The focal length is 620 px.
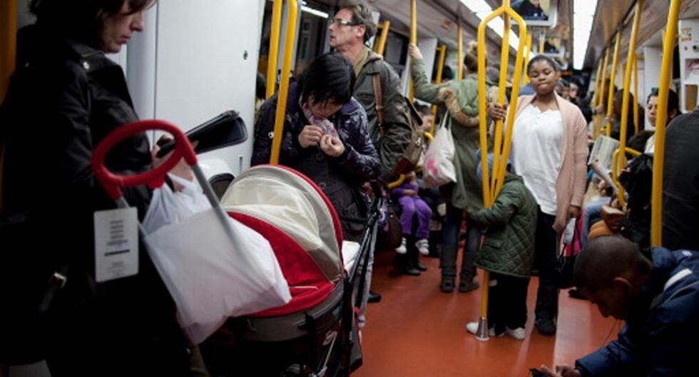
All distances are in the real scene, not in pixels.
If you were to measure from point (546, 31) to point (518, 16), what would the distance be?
6084 millimetres

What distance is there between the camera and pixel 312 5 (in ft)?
18.7

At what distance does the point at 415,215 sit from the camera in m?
5.58

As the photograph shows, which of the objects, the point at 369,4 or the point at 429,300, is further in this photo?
the point at 369,4

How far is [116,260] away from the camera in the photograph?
1299 millimetres

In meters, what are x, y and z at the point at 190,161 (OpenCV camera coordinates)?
(-0.35, -0.06, 1.35)

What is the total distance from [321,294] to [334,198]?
0.92m

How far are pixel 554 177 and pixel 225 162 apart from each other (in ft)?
7.43

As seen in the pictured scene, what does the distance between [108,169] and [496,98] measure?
3.70 metres

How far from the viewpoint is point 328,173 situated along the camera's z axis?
2.81 meters

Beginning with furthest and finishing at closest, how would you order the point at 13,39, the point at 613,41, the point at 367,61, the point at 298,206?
the point at 613,41
the point at 367,61
the point at 298,206
the point at 13,39

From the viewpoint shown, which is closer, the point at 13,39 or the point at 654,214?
the point at 13,39

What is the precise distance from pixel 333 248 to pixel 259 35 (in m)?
1.67

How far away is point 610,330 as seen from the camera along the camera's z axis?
436 cm

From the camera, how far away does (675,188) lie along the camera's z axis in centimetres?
265

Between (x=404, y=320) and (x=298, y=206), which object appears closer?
(x=298, y=206)

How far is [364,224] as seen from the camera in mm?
2670

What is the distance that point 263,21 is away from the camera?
4.78 metres

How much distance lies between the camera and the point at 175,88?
2.44 meters

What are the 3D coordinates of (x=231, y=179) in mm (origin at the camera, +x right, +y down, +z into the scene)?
(-502, -38, 2619)

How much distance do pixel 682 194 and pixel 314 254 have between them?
5.44ft

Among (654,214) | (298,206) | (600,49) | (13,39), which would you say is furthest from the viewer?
(600,49)

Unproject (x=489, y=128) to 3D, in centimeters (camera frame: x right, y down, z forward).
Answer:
(114, -49, 502)
